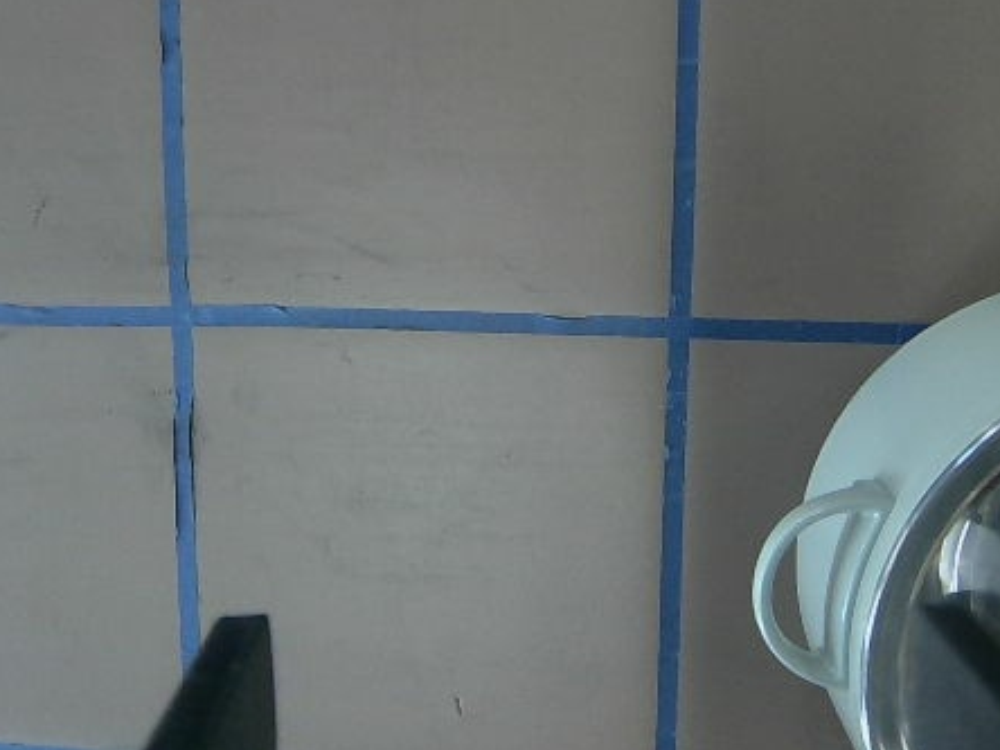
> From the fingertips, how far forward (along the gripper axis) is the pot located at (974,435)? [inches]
~7.4 in
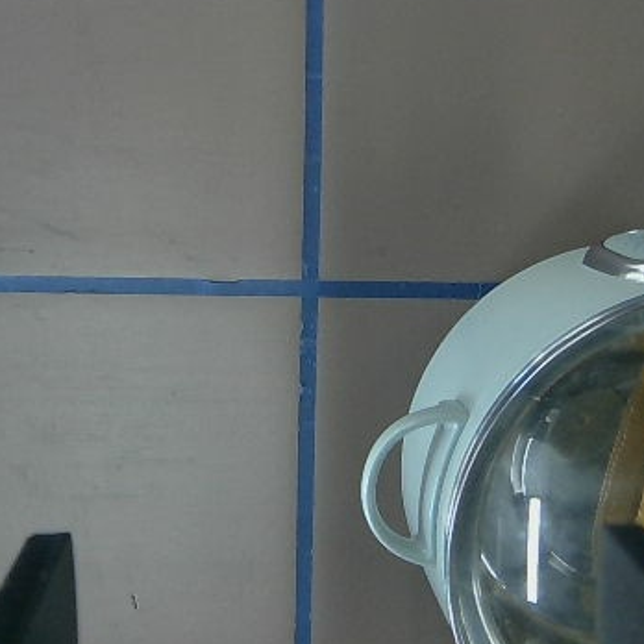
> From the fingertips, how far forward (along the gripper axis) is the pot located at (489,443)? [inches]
~7.9 in
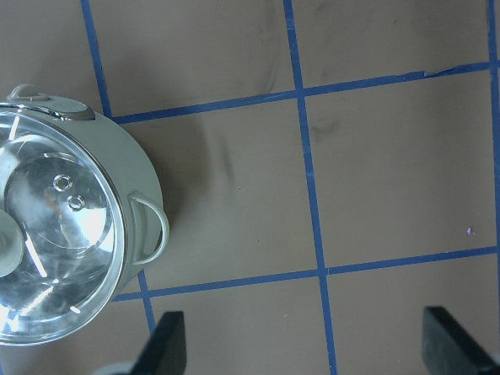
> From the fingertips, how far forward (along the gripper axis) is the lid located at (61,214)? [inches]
~10.7 in
